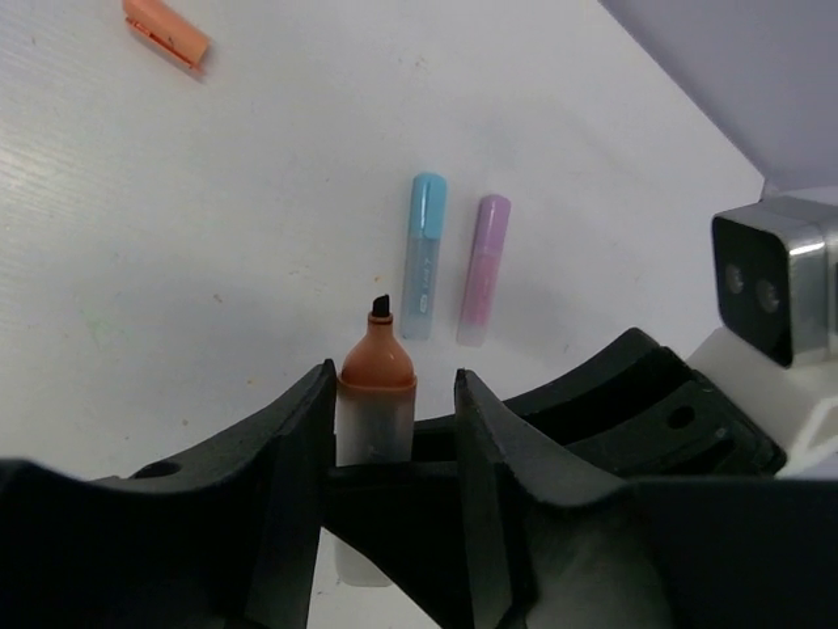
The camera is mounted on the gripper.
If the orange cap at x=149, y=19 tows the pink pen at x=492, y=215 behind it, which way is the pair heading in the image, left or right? left
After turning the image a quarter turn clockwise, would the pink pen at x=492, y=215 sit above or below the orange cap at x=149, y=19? below
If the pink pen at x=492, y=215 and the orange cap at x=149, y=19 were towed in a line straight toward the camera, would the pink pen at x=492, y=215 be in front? no
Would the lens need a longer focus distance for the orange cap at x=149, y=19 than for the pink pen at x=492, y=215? no
